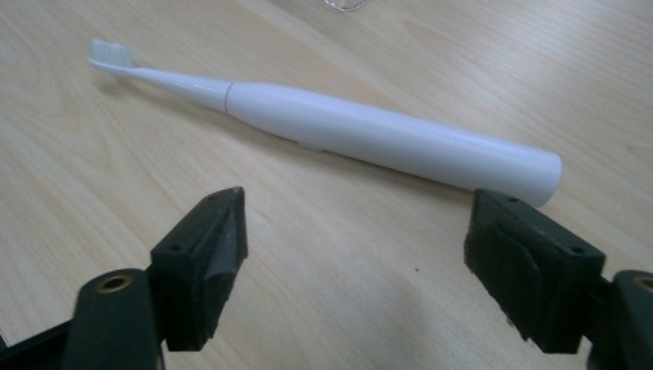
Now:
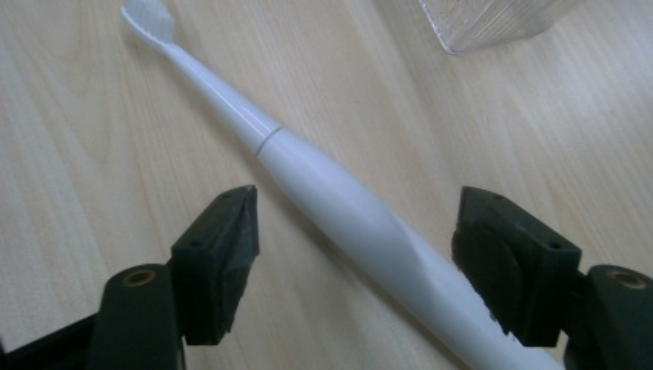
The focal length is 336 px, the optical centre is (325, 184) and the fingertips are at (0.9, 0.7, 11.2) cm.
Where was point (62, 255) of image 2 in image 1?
[98, 241]
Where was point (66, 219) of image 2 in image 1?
[93, 215]
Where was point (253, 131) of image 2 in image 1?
[213, 93]
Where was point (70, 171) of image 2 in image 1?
[84, 183]
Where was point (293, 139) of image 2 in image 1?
[248, 85]
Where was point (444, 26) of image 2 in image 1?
out of view
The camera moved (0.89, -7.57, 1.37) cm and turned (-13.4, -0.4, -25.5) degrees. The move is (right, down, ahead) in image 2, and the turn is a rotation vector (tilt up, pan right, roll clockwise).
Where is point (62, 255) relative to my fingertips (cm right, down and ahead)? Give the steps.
In image 1: (98, 241)
Lens distortion: small
Corrected for the turn = (98, 241) rotated by (13.4, 0.4, 25.5) degrees = (111, 60)
Shift in y = 60 - 255 = -195 px
Pixels from centre = 60 - 184 = -124 px
Depth = (focal length * move down - pixels from centre * move ahead) / shift = (336 * (-7.57) - (-124) * 1.37) / (-195) = (-2543.52 - (-169.88)) / (-195) = -2373.64 / (-195) = 12.2 cm
Right of the camera ~ -9.7 cm
Down from the camera ~ 2.6 cm
From the fingertips = (right, down, depth) - fingertips = (-9.7, 2.6, 12.2) - (0.9, 0.7, 11.2) = (-10.6, 1.9, 1.0) cm
Is that point where the fingertips would close? no
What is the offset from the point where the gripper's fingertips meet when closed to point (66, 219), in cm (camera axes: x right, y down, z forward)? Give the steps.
In image 1: (93, 215)
Lens distortion: small
Corrected for the turn = (93, 215) rotated by (13.4, 0.4, 25.5) degrees = (114, 32)
Shift in y = 32 - 219 = -187 px
Pixels from centre = 32 - 184 = -152 px
Depth = (focal length * move down - pixels from centre * move ahead) / shift = (336 * (-7.57) - (-152) * 1.37) / (-187) = (-2543.52 - (-208.24)) / (-187) = -2335.28 / (-187) = 12.5 cm
Right of the camera = (x - centre x) * depth / focal length = (66 - 325) * 12.5 / 336 = -9.6 cm
Down from the camera = (y - centre y) * depth / focal length = (219 - 184) * 12.5 / 336 = 1.3 cm
From the fingertips = (right, down, depth) - fingertips = (-9.6, 1.3, 12.5) - (0.9, 0.7, 11.2) = (-10.5, 0.6, 1.3) cm
Is that point where the fingertips would close? no
